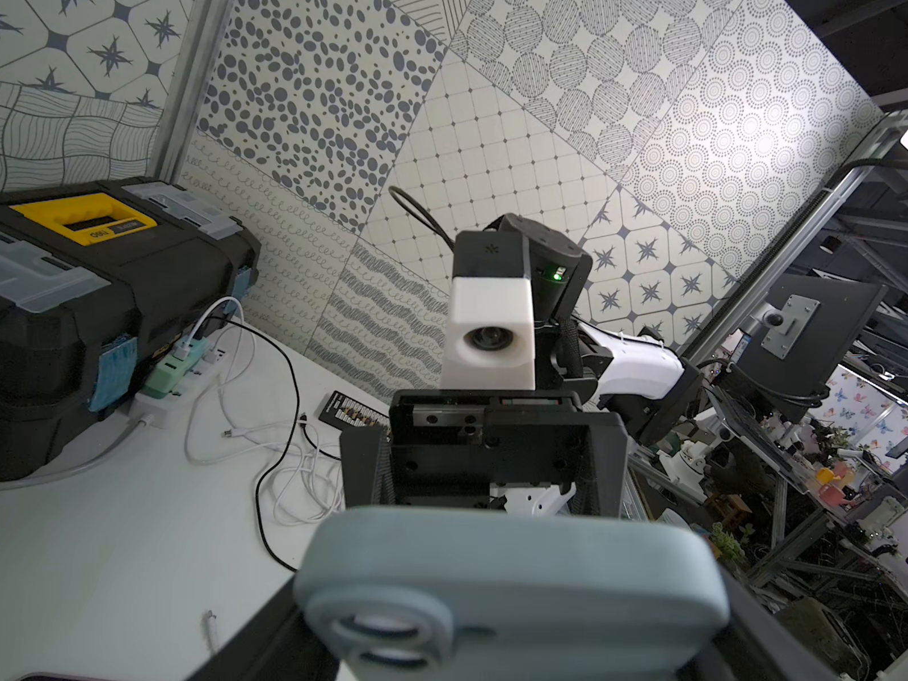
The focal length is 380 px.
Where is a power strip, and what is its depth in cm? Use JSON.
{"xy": [164, 410], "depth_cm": 50.0}
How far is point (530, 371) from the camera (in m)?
0.171
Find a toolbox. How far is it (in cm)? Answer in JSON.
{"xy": [100, 263], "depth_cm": 41.8}
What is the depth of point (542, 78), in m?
0.643
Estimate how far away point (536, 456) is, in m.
0.198
